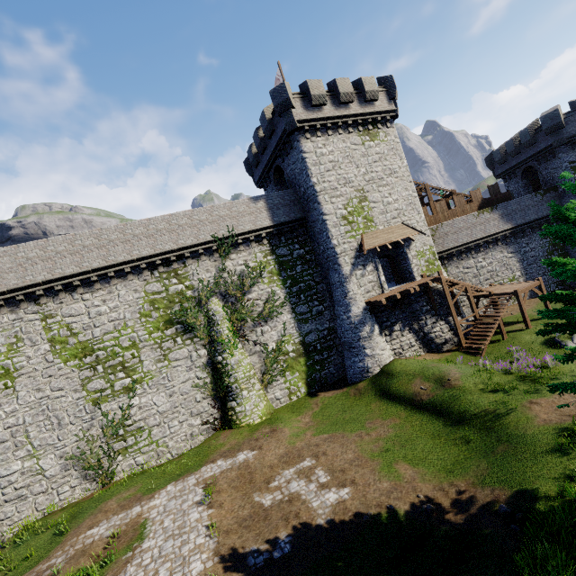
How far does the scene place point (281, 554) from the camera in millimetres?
10125

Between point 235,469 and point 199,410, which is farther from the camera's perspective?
point 199,410

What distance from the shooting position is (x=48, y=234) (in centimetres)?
7931

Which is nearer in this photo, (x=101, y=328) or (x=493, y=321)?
(x=101, y=328)

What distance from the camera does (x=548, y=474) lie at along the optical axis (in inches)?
369

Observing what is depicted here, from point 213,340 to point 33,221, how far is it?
289 ft

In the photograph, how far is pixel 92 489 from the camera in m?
17.8

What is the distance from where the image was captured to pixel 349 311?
71.7ft

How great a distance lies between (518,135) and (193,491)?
43697mm

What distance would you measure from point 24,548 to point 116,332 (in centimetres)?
1104

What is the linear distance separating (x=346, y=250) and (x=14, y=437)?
2421 cm

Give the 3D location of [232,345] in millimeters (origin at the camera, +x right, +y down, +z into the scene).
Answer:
(-3970, 4099, 20656)

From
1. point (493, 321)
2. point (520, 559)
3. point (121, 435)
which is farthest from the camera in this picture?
point (493, 321)

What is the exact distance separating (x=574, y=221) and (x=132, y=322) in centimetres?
2185

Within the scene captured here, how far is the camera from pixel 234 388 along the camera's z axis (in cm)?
2028

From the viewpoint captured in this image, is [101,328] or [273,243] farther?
[273,243]

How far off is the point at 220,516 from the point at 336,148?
80.2 ft

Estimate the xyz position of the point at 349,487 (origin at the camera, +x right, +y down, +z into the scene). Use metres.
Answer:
(2.67, 8.63, 12.46)

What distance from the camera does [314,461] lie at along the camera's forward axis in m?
14.9

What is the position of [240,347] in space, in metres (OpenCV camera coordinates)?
(-3.48, 4.41, 21.23)

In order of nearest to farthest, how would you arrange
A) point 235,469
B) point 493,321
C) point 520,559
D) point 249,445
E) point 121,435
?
point 520,559 → point 235,469 → point 249,445 → point 121,435 → point 493,321

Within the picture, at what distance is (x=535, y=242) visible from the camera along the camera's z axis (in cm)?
2923

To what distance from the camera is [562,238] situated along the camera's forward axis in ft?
23.2
